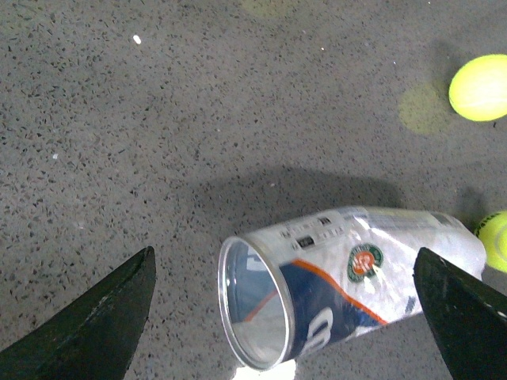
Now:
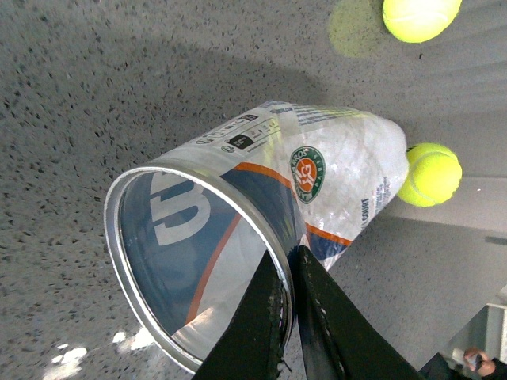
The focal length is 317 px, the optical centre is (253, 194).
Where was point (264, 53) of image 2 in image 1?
[348, 154]
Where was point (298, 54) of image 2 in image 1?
[375, 149]
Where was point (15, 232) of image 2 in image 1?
[189, 303]
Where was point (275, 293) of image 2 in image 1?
on the gripper
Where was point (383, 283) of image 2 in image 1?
hidden
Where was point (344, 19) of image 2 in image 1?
[413, 112]
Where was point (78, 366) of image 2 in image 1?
out of view
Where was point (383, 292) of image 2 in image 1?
hidden
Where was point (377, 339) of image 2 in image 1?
on the gripper
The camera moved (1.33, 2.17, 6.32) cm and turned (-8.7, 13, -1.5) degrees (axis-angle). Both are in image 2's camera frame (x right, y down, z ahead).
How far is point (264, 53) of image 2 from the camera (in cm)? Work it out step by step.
Same point in image 1: (348, 154)
Lens distortion: small
Without the rotation = (348, 154) rotated by (8.7, -13, 1.5) degrees = (277, 108)
Shift in y = 108 - 53 = 55 px
Pixels from centre = 108 - 194 = -86 px
Depth = (focal length * move down - pixels from centre * move ahead) / shift = (317 * 2.17 - (-86) * 6.32) / 55 = (687.89 - (-543.52)) / 55 = 1231.41 / 55 = 22.4 cm
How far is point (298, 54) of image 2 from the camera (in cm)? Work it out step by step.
Same point in image 1: (375, 149)
Lens distortion: small
Without the rotation = (375, 149) rotated by (8.7, -13, 1.5) degrees = (302, 105)
Shift in y = 105 - 54 = 51 px
Pixels from centre = 105 - 194 = -89 px
Depth = (focal length * move down - pixels from centre * move ahead) / shift = (317 * 2.17 - (-89) * 6.32) / 51 = (687.89 - (-562.48)) / 51 = 1250.37 / 51 = 24.5 cm
